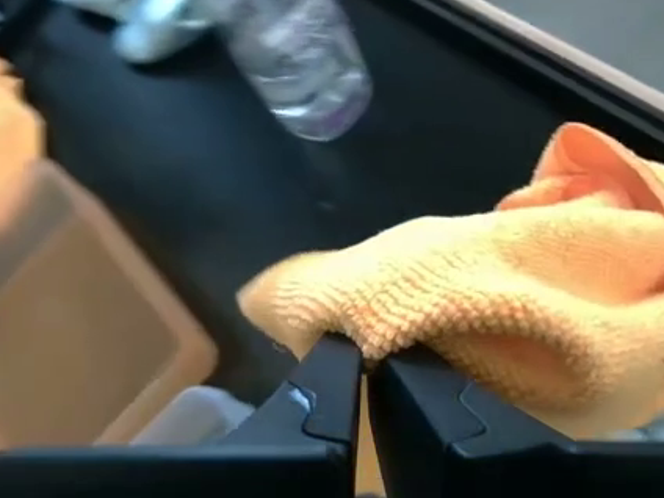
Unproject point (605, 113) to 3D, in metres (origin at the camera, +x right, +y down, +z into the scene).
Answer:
(0.201, -0.100, 0.379)

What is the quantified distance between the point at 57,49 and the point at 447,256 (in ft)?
2.243

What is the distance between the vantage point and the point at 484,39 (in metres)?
0.430

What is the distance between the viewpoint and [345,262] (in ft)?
0.340

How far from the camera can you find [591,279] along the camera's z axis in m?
0.108

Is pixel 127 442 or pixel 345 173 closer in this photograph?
pixel 127 442

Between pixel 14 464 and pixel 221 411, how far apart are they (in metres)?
0.323

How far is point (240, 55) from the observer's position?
367mm

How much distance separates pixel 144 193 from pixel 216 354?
190 millimetres

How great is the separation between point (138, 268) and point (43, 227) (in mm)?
166

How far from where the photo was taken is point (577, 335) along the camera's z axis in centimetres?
9.4

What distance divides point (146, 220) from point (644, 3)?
46.2cm

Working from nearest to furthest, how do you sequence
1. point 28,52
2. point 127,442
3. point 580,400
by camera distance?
1. point 580,400
2. point 127,442
3. point 28,52

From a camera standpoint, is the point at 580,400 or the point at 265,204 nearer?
the point at 580,400

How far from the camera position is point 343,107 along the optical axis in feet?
1.373

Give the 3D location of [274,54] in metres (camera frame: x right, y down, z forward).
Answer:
(-0.039, -0.131, 0.346)

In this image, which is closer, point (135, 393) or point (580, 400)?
point (580, 400)

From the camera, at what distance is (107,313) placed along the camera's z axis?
18.04 inches

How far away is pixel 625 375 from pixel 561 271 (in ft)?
0.076

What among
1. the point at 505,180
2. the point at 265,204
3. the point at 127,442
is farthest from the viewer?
the point at 265,204

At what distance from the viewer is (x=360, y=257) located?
0.339 feet

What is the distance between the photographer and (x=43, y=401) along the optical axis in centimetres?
44.7

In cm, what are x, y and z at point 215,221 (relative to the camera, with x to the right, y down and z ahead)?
(-10.6, -2.5, 46.2)
